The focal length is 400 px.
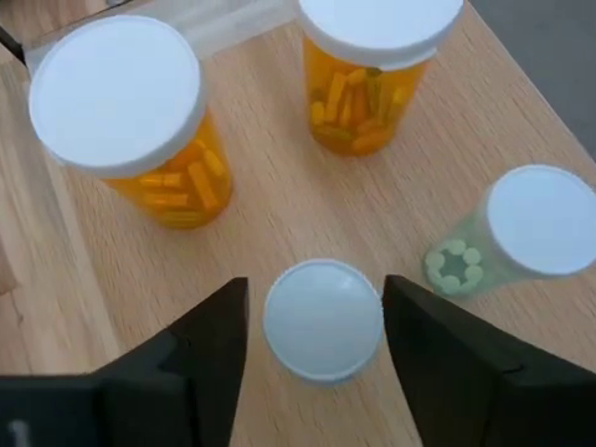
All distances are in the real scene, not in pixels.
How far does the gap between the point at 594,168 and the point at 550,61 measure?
1.402m

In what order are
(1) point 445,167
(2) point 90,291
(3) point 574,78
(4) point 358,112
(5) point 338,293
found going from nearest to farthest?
(5) point 338,293 → (4) point 358,112 → (1) point 445,167 → (2) point 90,291 → (3) point 574,78

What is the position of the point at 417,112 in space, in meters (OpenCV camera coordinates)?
(0.048, -0.045, 0.164)

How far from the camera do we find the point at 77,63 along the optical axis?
0.101m

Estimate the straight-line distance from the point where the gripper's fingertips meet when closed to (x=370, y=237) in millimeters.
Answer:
48

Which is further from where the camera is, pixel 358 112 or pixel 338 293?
pixel 358 112

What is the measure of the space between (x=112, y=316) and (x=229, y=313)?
8.6cm

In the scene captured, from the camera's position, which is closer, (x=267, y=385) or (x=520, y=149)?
(x=267, y=385)

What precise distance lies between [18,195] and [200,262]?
0.857ft

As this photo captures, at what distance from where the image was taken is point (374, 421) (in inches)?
5.25

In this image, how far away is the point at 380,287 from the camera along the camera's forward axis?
146 millimetres

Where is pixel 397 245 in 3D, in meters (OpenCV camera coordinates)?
(0.036, 0.008, 0.149)

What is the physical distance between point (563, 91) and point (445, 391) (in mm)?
1475

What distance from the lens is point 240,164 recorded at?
16.0 centimetres

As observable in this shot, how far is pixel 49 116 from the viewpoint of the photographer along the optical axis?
0.096 meters

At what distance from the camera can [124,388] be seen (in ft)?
0.126

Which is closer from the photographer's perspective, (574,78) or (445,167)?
(445,167)

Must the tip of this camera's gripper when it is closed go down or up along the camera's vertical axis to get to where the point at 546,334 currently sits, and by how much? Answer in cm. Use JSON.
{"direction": "down", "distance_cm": 1.9}

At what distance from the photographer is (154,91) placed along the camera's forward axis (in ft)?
0.320

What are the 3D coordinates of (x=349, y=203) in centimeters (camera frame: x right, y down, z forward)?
(1.9, -0.8, 15.4)

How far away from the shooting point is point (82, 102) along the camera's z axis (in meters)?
0.097

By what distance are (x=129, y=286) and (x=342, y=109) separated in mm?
100

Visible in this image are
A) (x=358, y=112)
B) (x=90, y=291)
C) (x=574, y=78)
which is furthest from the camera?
(x=574, y=78)

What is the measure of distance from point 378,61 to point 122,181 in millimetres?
72

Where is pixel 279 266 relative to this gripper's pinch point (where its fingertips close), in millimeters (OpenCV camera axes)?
(-13, -3, 39)

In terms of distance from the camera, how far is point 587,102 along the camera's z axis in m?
1.238

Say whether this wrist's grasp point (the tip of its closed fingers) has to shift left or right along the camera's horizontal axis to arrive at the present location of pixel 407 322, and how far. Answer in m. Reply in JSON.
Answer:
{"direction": "right", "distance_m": 0.018}
